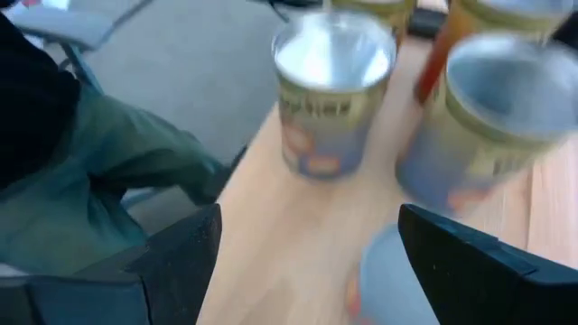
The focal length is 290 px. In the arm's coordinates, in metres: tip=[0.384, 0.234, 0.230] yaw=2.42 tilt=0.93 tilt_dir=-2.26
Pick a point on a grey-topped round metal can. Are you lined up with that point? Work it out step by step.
Grey-topped round metal can: pixel (334, 45)
Where the gripper would land, going straight down: (311, 270)
Offset right in the image ≈ 0.016 m
Offset up in the image ≈ 0.100 m
Image right, in the arm's axes = (cos(yaw), sin(yaw)) = (cos(2.42), sin(2.42)) = (-0.751, 0.661)
Image up, in the arm's axes = (-sin(yaw), cos(yaw)) = (-0.661, -0.751)
Move = offset right × image right + offset up × image up = 0.016 × (-0.751, 0.661) + 0.100 × (-0.661, -0.751) = (-0.078, -0.065) m
Target = tip + move = (0.384, 0.234) + (-0.078, -0.065) = (0.306, 0.169) m
Length of the move = √((-0.078)² + (-0.065)²) = 0.102 m
Lined up (within 0.02 m)? 0.102 ≥ 0.02, so no
